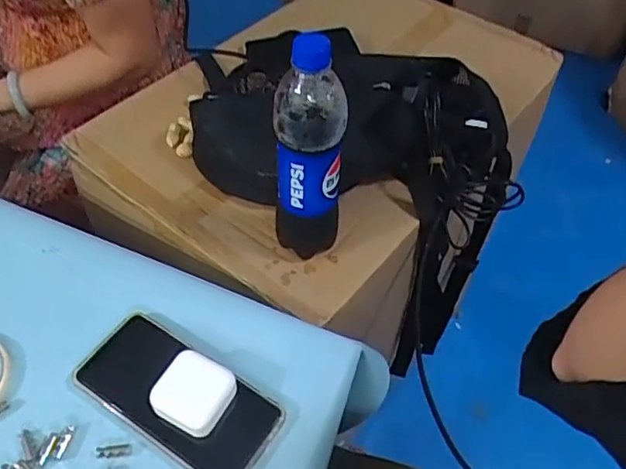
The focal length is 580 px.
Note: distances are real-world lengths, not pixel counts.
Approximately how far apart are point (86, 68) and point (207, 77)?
0.644 ft

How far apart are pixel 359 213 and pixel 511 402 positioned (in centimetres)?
97.2

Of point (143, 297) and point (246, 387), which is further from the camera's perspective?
point (143, 297)

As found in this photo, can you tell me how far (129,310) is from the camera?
1.691 feet

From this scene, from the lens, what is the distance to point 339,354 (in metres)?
0.499

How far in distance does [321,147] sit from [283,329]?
163 millimetres

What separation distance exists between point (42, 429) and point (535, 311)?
4.205 ft

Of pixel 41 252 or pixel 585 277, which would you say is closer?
pixel 41 252

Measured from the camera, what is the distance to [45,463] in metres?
0.439

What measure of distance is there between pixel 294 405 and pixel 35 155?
0.665 metres

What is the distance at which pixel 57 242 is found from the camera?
569 mm

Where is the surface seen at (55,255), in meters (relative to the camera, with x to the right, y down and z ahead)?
(-0.247, 0.020, 0.560)

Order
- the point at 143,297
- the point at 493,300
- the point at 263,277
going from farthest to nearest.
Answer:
the point at 493,300
the point at 263,277
the point at 143,297

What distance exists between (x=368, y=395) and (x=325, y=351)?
133 mm

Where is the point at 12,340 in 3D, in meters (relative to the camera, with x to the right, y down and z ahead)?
(-0.260, 0.092, 0.506)

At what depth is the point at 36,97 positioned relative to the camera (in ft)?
3.016

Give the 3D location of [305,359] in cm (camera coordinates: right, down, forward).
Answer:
(-0.6, 10.6, 49.6)

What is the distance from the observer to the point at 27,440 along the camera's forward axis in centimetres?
44.7

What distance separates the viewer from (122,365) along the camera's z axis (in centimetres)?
48.9

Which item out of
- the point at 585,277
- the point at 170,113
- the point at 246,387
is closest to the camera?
the point at 246,387

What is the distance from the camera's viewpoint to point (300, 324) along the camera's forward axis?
52.2 centimetres

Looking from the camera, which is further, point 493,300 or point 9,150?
point 493,300

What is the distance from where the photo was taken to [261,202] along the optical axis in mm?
651
